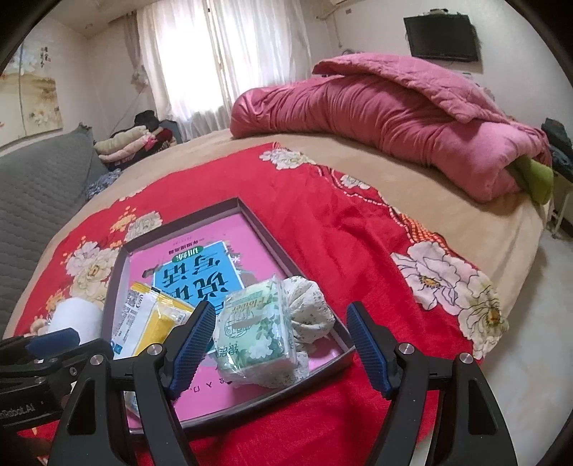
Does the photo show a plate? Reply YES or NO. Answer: NO
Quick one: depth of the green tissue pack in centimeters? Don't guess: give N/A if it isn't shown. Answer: 13.5
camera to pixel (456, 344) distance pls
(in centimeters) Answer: 15.0
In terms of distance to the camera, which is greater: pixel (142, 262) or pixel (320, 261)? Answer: pixel (142, 262)
